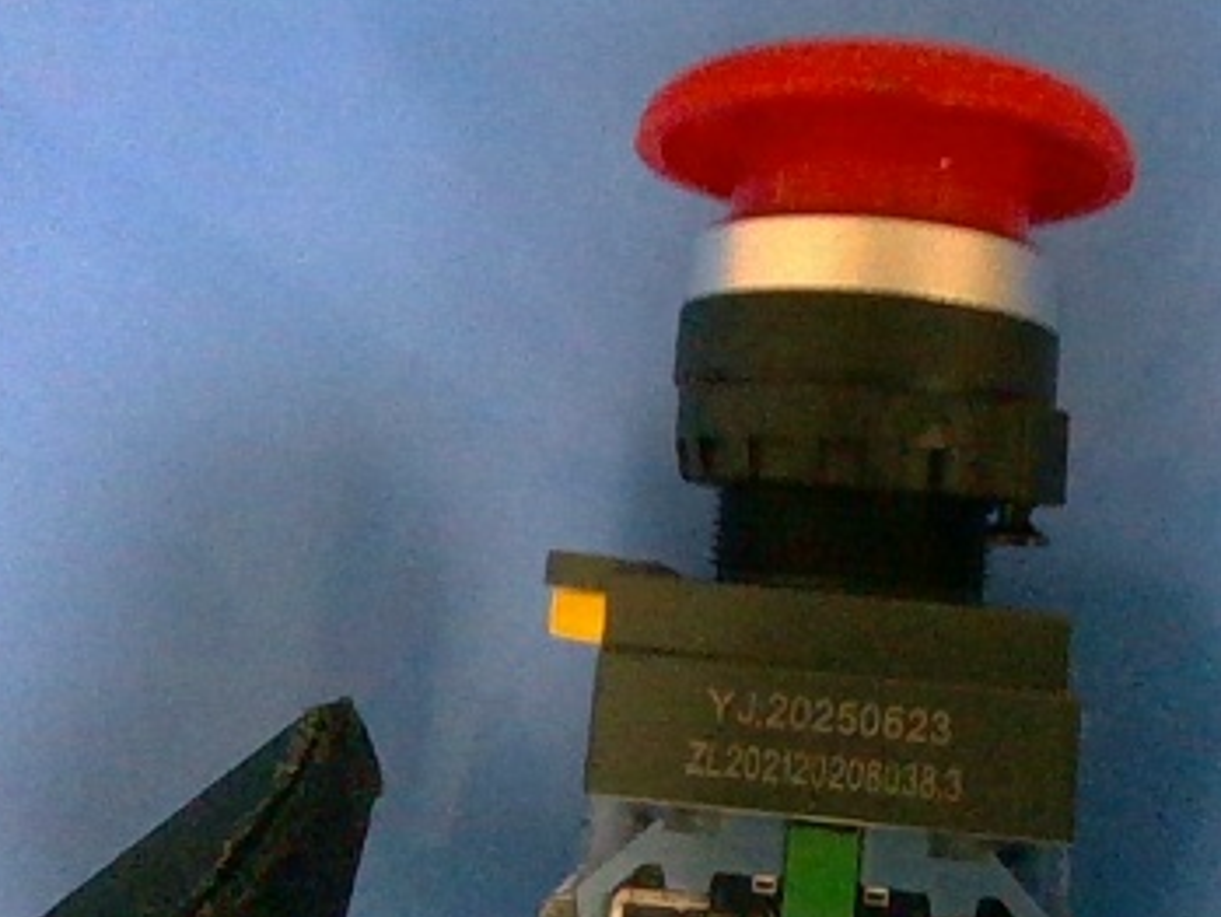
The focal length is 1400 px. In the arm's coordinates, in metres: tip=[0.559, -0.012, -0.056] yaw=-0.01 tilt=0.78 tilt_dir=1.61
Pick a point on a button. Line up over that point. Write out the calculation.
Button: at (830, 621)
Going straight down, the gripper lands at: (908, 720)
Gap right in the image ~ -0.006 m
Gap up in the image ~ 0.006 m
Image right, in the arm's axes = (cos(yaw), sin(yaw)) = (cos(-0.01), sin(-0.01)) = (1.000, -0.010)
Image up, in the arm's axes = (-sin(yaw), cos(yaw)) = (0.010, 1.000)
Move = gap right * image right + gap up * image up = -0.006 * (1.000, -0.010) + 0.006 * (0.010, 1.000) = (-0.006, 0.006) m
New position = tip + move = (0.559, -0.012) + (-0.006, 0.006) = (0.553, -0.006) m
Length of the move = sqrt((-0.006)**2 + 0.006**2) = 0.008 m
Already lined up (within 0.02 m)? 0.008 < 0.02, so yes
